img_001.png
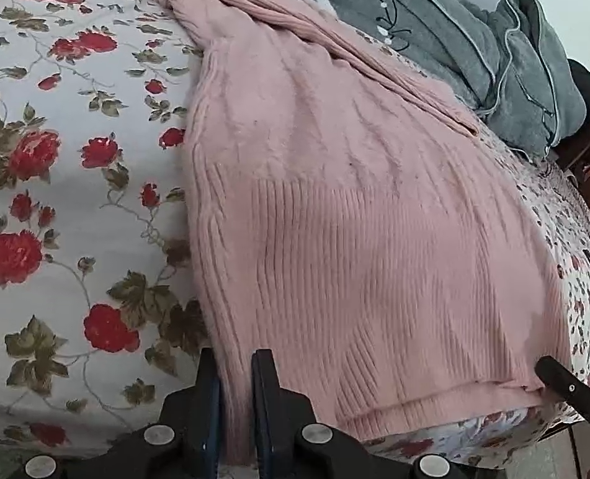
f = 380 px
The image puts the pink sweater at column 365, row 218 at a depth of 16.9 centimetres.
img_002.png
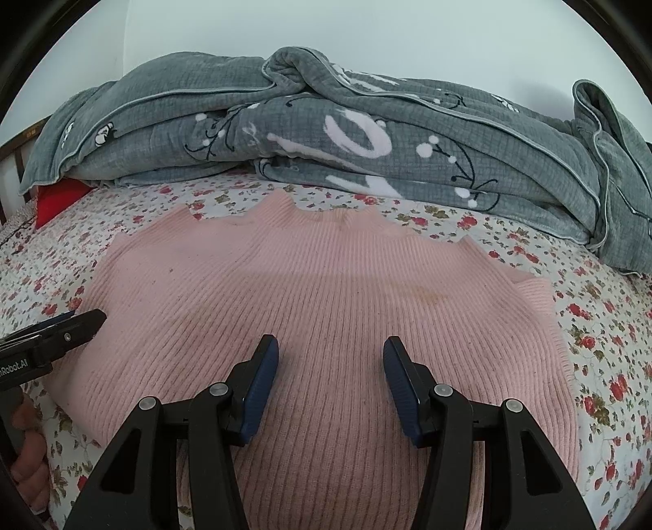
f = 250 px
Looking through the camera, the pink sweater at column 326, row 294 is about 15.5 centimetres away.
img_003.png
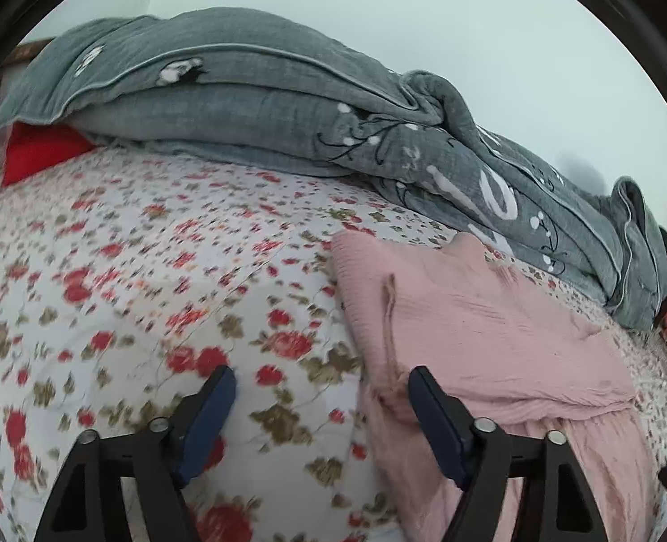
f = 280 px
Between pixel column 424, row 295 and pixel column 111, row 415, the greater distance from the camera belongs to pixel column 424, row 295.
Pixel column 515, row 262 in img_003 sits 38.0 centimetres from the camera.
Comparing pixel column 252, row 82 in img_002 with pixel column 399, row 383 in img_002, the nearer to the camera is pixel column 399, row 383 in img_002.
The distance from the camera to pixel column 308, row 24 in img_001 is 27.2 centimetres.
